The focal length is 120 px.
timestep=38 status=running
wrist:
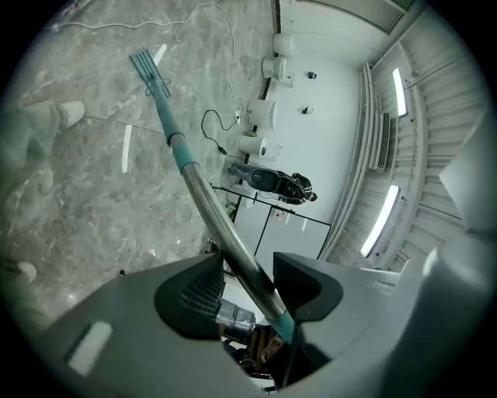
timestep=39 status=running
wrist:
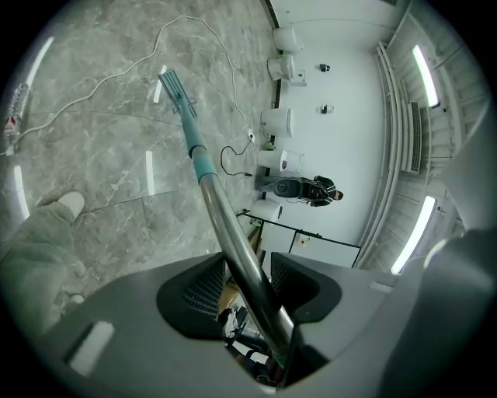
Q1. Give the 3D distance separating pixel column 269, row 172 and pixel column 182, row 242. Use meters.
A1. 2.22 metres

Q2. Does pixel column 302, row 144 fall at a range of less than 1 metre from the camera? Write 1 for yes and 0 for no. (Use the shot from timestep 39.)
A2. 0

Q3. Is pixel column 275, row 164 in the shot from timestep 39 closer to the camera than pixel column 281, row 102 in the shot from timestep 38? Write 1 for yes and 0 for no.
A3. 1

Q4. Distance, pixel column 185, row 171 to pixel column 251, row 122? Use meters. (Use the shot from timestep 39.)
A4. 1.19 metres

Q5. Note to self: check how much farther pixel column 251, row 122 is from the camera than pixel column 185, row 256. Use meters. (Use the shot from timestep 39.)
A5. 0.55 metres

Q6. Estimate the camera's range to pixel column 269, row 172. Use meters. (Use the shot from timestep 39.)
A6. 2.57 metres

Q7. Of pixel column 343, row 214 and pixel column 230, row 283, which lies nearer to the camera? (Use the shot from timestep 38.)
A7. pixel column 343, row 214

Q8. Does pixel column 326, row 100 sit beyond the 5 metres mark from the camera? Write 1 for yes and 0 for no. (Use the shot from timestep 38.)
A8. 0

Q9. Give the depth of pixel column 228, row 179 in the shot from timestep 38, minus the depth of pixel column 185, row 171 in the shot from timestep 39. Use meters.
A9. 1.34 metres

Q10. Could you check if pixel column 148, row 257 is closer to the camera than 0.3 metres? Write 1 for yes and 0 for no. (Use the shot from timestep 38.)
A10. 0

